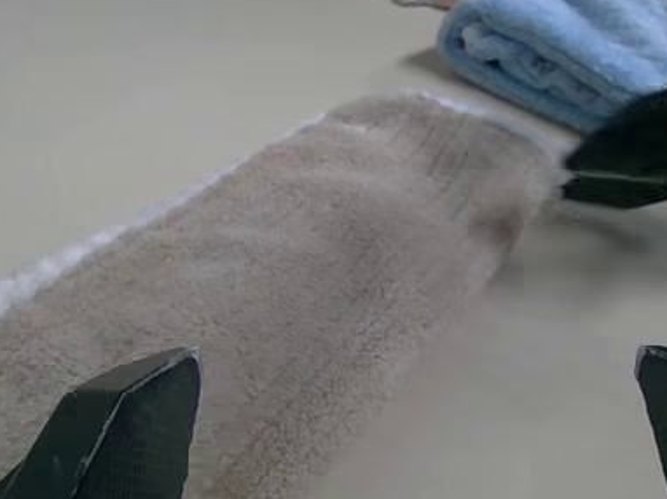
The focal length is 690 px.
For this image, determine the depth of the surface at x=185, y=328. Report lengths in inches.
7.3 inches.
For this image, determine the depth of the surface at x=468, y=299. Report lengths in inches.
8.7 inches.
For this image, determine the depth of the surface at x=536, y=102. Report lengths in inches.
14.7 inches.
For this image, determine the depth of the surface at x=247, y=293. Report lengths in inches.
7.9 inches.
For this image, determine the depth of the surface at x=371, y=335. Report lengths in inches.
7.8 inches.
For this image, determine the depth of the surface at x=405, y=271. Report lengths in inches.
8.9 inches.
